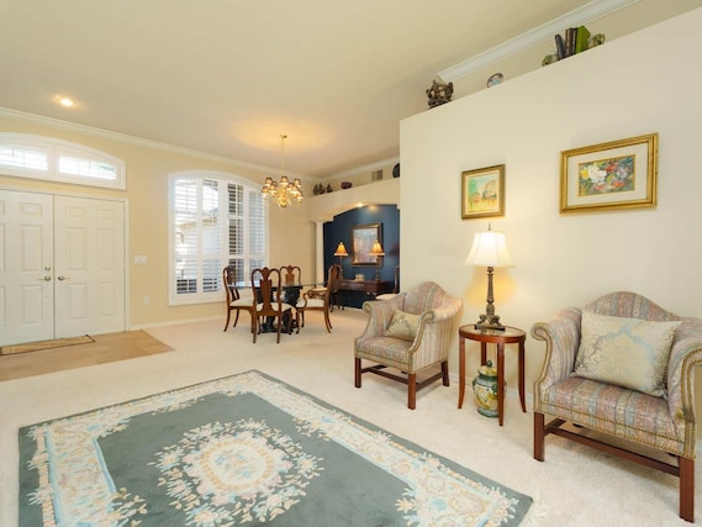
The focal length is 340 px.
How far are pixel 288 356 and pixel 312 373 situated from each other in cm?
72

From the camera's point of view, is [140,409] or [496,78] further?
[496,78]

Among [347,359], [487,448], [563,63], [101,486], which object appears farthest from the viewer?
[347,359]

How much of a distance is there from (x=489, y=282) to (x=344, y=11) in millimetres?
2428

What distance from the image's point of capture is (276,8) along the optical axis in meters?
2.68

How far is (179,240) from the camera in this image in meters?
6.17

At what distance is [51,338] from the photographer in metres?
4.94

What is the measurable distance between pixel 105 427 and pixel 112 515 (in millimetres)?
1015

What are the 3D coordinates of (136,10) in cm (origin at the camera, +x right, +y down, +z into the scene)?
(-168, -198, 272)

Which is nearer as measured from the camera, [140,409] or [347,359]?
[140,409]

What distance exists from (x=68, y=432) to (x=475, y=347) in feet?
10.4

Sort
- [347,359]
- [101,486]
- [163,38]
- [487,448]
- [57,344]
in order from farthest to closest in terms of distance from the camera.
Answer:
[57,344], [347,359], [163,38], [487,448], [101,486]

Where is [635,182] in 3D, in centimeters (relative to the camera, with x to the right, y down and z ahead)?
(192, -55, 228)

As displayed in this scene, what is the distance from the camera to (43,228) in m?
4.88

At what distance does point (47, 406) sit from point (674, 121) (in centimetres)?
489

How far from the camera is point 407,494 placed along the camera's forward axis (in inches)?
65.7

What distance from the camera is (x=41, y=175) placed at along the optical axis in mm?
4848

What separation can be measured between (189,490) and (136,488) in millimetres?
273

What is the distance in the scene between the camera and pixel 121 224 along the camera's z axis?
5524mm

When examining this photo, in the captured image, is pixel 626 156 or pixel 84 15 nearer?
pixel 626 156

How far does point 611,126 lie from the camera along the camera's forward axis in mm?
2372

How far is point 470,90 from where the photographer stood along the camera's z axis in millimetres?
3474

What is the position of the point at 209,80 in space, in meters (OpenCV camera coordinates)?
(-1.55, -2.00, 3.78)
